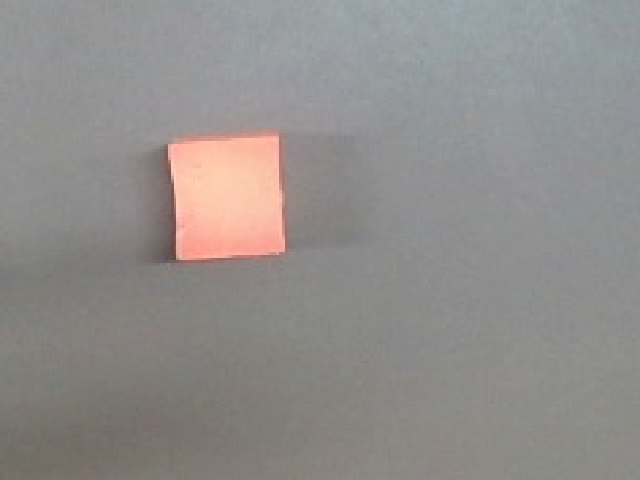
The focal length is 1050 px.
Measured across, the orange block at <226, 174> comes to 2.2in.
Measured from the camera, the orange block at <226, 174> is 22.0in away.
